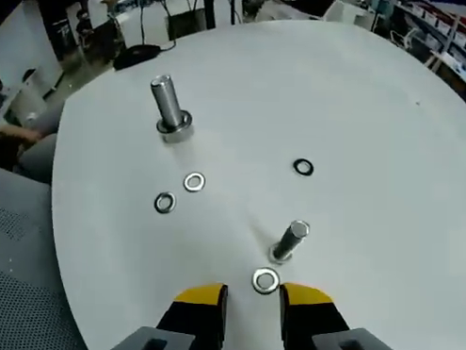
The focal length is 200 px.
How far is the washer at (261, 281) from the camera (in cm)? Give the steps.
True size ≈ 2.0 cm
Endpoints: (251, 281), (280, 281)
Size in pixels = 280 − 251 = 29 px
Distance = focal length × true size ÷ size in pixels = 200 × 2.0 ÷ 29 = 13.8 cm
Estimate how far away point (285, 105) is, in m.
0.21
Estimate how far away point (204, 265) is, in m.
0.13
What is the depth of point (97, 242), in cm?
13.7
